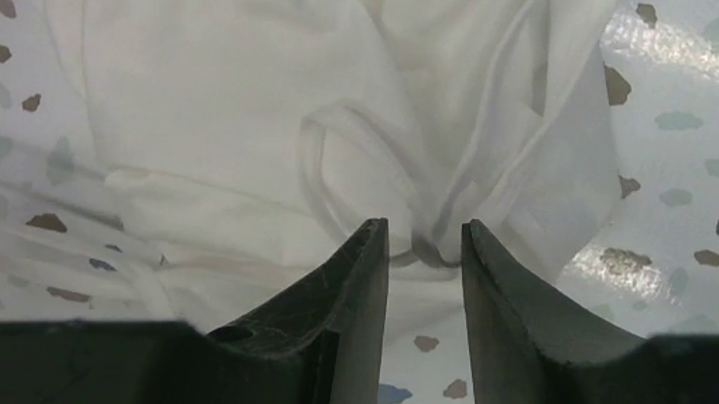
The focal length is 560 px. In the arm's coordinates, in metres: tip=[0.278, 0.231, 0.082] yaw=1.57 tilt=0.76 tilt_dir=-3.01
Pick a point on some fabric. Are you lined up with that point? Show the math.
Fabric: pixel (386, 40)
Where the gripper would land, going straight down: (441, 199)
Error right in the image ≈ -0.020 m
Error up in the image ≈ 0.056 m
Image right, in the arm's axes = (cos(yaw), sin(yaw)) = (cos(1.57), sin(1.57)) = (0.001, 1.000)
Image up, in the arm's axes = (-sin(yaw), cos(yaw)) = (-1.000, 0.001)
Move = error right * image right + error up * image up = -0.020 * (0.001, 1.000) + 0.056 * (-1.000, 0.001) = (-0.056, -0.020) m
Goal = tip + move = (0.278, 0.231) + (-0.056, -0.020) = (0.222, 0.211) m
Distance to move = sqrt((-0.056)^2 + (-0.020)^2) = 0.059 m
Lined up (within 0.02 m)? 0.059 >= 0.02, so no
